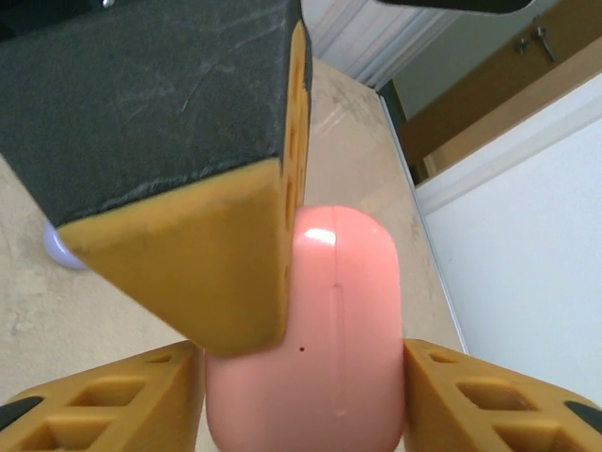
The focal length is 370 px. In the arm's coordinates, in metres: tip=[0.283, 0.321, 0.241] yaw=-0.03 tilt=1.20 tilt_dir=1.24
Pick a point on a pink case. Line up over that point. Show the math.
Pink case: at (324, 391)
Going straight down, the gripper lands at: (306, 364)
Offset right in the picture ~ -0.006 m (measured parallel to the ground, though from here the point appears right of the landing spot)
Offset up in the picture ~ -0.009 m
Picture right, in the arm's axes = (cos(yaw), sin(yaw)) = (cos(-0.03), sin(-0.03)) = (1.000, -0.030)
Picture up, in the arm's axes = (-sin(yaw), cos(yaw)) = (0.030, 1.000)
Move = offset right * picture right + offset up * picture up = -0.006 * (1.000, -0.030) + (-0.009) * (0.030, 1.000) = (-0.006, -0.009) m
New position = tip + move = (0.283, 0.321) + (-0.006, -0.009) = (0.277, 0.312) m
Distance to move = sqrt((-0.006)**2 + (-0.009)**2) = 0.011 m
Lined up before moving (within 0.02 m)? 0.011 < 0.02, so yes
